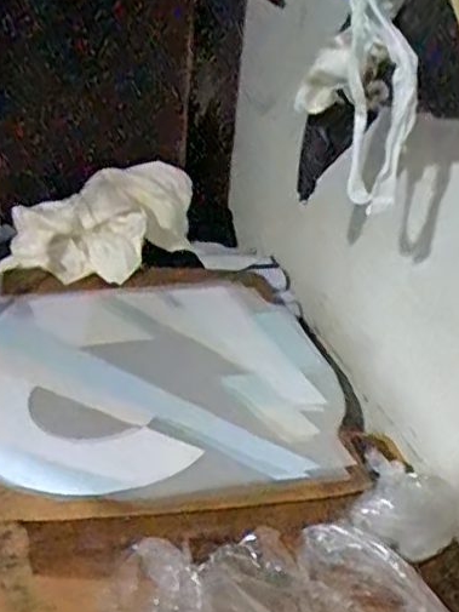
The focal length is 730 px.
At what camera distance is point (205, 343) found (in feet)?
3.70

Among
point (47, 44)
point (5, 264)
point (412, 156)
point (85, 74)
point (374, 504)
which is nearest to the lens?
point (374, 504)

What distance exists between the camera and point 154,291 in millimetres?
1204

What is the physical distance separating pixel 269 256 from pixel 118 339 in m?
0.45

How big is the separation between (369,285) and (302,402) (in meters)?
0.22

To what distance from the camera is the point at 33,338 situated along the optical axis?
106.4cm

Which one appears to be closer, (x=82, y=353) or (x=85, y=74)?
(x=82, y=353)

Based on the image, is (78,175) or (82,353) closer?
(82,353)

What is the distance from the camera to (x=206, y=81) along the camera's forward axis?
4.679 feet

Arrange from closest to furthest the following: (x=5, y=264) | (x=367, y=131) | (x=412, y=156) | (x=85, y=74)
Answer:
(x=367, y=131), (x=412, y=156), (x=85, y=74), (x=5, y=264)

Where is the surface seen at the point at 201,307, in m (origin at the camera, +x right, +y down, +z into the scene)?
(-0.045, 0.003, 1.190)

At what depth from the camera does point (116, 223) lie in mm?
1281

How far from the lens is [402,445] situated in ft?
3.39

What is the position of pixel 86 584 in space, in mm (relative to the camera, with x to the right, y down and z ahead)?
(-154, 299, 766)

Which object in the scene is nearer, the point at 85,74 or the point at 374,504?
the point at 374,504

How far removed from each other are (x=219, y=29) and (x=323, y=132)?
1.998 ft

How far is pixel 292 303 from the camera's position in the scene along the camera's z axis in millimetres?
1370

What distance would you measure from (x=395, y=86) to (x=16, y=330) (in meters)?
0.65

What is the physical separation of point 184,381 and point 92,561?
1.188 ft

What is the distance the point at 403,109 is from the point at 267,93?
2.664 feet

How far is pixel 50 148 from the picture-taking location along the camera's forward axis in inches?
50.61

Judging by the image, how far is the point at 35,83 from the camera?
3.696ft

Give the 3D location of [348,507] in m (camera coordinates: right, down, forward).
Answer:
(0.142, 0.240, 0.861)
